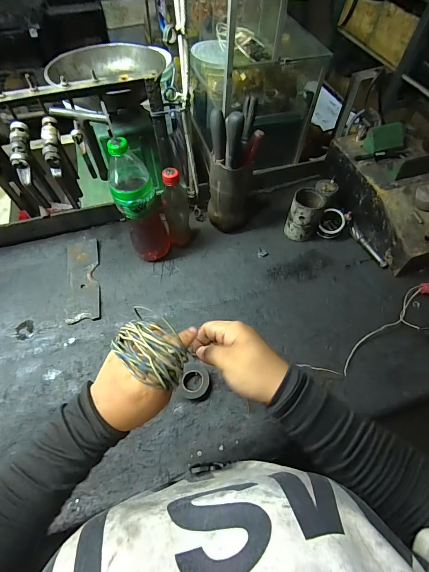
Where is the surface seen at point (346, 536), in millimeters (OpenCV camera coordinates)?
(85, 162, 191)

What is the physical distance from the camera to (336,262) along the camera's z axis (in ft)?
2.209

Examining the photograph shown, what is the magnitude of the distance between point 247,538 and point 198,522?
3.7 cm

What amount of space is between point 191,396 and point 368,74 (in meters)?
0.807

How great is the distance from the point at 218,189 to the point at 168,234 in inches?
5.86

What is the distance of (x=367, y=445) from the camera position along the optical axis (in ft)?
0.907

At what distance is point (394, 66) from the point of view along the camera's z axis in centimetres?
155.4

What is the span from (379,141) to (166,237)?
0.528 m

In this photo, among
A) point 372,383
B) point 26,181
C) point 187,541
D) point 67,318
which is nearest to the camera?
point 187,541

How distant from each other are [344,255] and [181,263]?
37.8 centimetres

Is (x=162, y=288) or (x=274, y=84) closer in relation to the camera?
(x=162, y=288)

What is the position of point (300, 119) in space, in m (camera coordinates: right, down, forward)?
(0.208, -0.405, 0.719)

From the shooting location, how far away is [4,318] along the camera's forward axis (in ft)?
2.023

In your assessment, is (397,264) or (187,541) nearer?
(187,541)

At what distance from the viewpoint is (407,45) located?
1437 mm

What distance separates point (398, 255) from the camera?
0.616m

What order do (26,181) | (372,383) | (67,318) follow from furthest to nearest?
(67,318) → (372,383) → (26,181)

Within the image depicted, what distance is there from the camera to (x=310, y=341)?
1.922 feet

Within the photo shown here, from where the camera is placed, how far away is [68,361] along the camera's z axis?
1.852ft

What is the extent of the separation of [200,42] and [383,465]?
42.31 inches

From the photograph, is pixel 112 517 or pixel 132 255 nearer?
pixel 112 517

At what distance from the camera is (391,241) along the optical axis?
0.632 metres

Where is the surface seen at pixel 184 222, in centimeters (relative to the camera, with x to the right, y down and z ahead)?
(-6.7, -14.1, 65.5)
